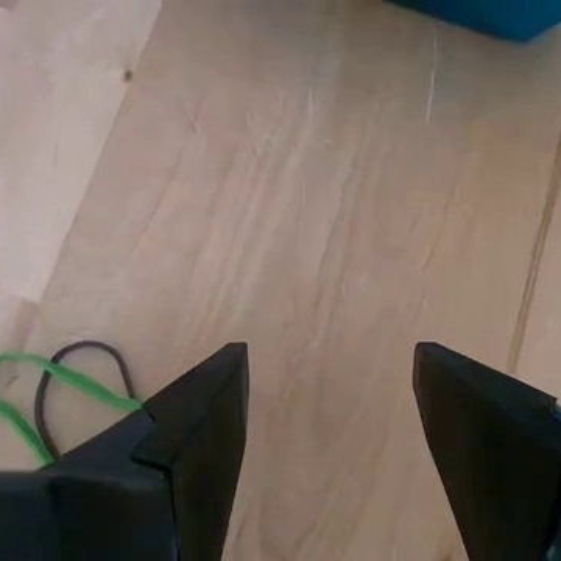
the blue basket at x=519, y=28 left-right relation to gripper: right
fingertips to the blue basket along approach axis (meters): 0.15
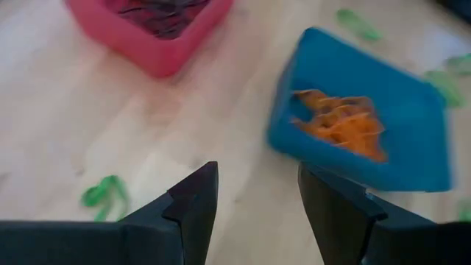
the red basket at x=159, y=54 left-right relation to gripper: left
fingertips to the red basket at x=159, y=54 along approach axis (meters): 0.12
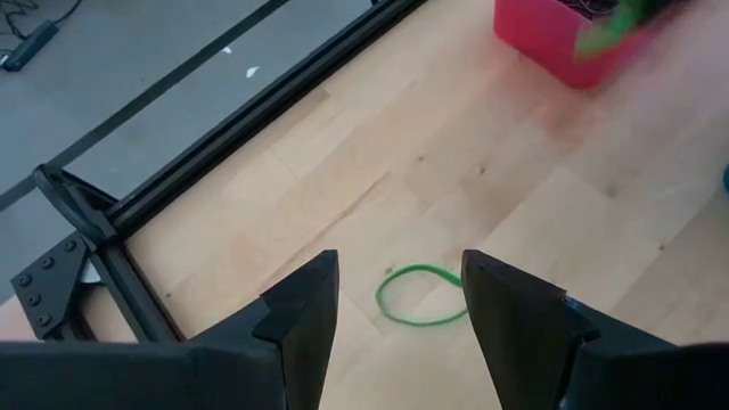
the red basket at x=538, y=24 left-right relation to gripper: right
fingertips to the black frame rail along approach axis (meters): 0.15
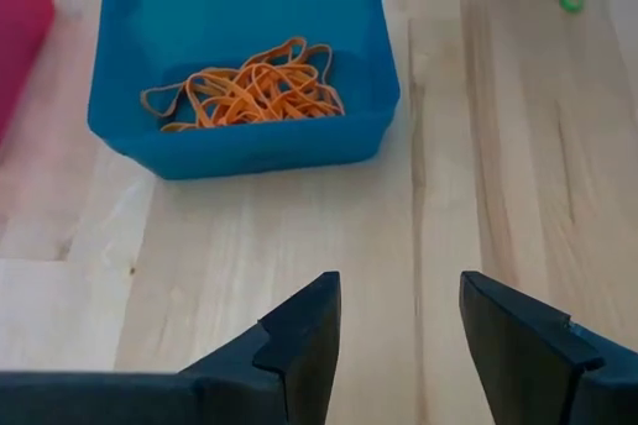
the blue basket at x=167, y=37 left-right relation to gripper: left
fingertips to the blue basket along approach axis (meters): 0.24
